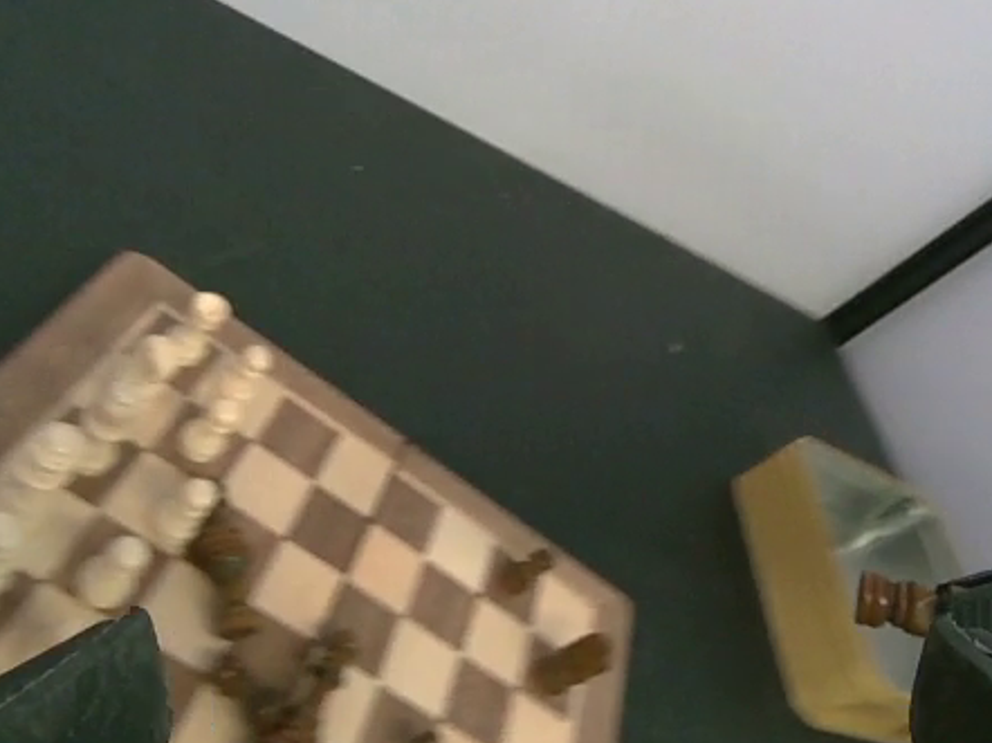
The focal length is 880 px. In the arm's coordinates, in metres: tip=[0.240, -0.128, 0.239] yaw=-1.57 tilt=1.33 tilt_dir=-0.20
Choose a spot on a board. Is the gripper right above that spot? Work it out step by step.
Board: pixel (378, 544)
Going straight down, the gripper lands: below the picture
Offset right in the picture ≈ 0.077 m
Offset up in the picture ≈ 0.167 m
Picture right, in the arm's axes = (cos(yaw), sin(yaw)) = (cos(-1.57), sin(-1.57)) = (0.001, -1.000)
Picture up, in the arm's axes = (-sin(yaw), cos(yaw)) = (1.000, 0.001)
Move = offset right × picture right + offset up × picture up = 0.077 × (0.001, -1.000) + 0.167 × (1.000, 0.001) = (0.167, -0.077) m
New position = tip + move = (0.240, -0.128) + (0.167, -0.077) = (0.407, -0.205) m
Distance to move = √(0.167² + (-0.077)²) = 0.184 m
Lined up (within 0.02 m)? 0.184 ≥ 0.02, so no
